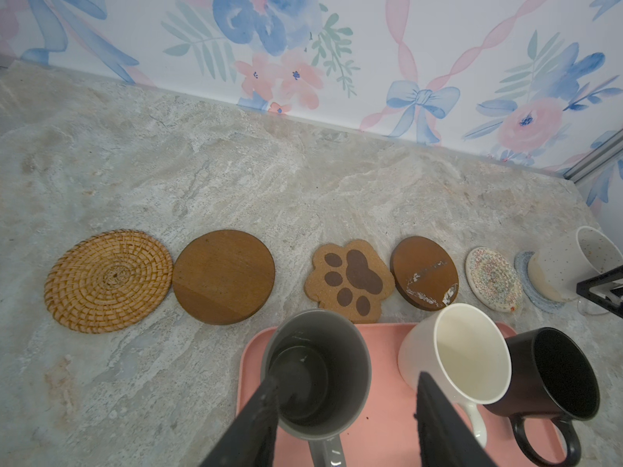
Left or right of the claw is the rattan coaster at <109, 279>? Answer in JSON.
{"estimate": "left"}

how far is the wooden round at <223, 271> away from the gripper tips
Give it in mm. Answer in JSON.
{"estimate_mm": 248}

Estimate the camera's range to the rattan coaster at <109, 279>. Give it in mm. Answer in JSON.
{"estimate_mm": 269}

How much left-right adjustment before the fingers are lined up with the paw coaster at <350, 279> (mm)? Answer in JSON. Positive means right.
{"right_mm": 8}

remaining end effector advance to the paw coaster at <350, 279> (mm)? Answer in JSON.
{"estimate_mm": 222}

